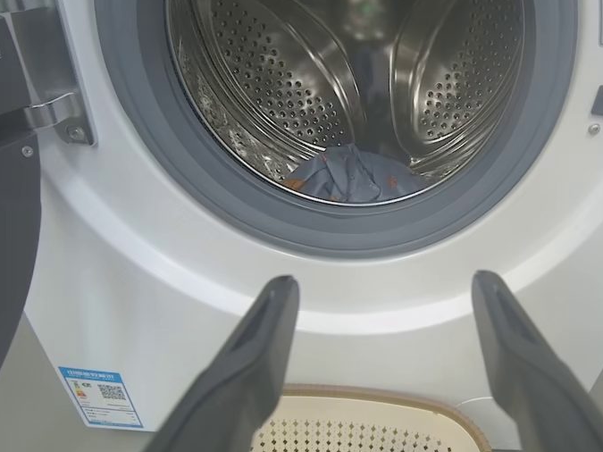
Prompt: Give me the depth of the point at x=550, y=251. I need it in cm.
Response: 33.5 centimeters.

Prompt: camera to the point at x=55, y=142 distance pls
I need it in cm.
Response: 35.6 centimeters.

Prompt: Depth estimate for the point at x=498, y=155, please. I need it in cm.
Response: 31.0 centimeters.

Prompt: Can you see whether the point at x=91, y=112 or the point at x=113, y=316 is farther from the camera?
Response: The point at x=113, y=316.

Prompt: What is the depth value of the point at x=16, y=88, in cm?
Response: 30.1 centimeters.

